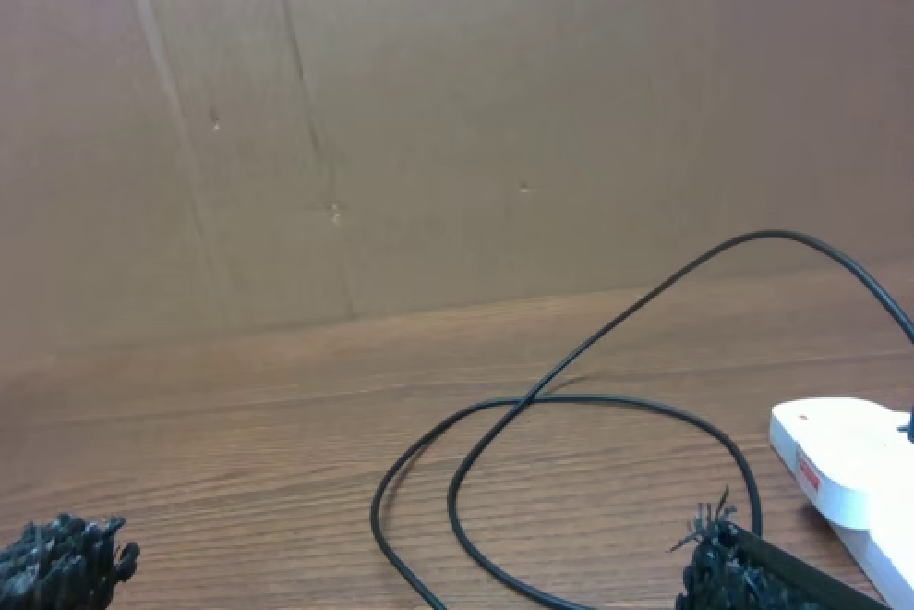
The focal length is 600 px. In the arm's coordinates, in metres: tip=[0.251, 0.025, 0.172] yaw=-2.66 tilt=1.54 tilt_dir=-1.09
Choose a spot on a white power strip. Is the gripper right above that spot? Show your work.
White power strip: pixel (898, 490)
Where the gripper would land: below the image
Error right in the image ≈ 0.192 m
Error up in the image ≈ 0.132 m
Image right, in the arm's axes = (cos(yaw), sin(yaw)) = (cos(-2.66), sin(-2.66)) = (-0.886, -0.463)
Image up, in the arm's axes = (-sin(yaw), cos(yaw)) = (0.463, -0.886)
Move = error right × image right + error up × image up = 0.192 × (-0.886, -0.463) + 0.132 × (0.463, -0.886) = (-0.109, -0.206) m
Goal = tip + move = (0.251, 0.025) + (-0.109, -0.206) = (0.142, -0.181) m
Distance to move = √((-0.109)² + (-0.206)²) = 0.233 m
Lined up (within 0.02 m)? 0.233 ≥ 0.02, so no
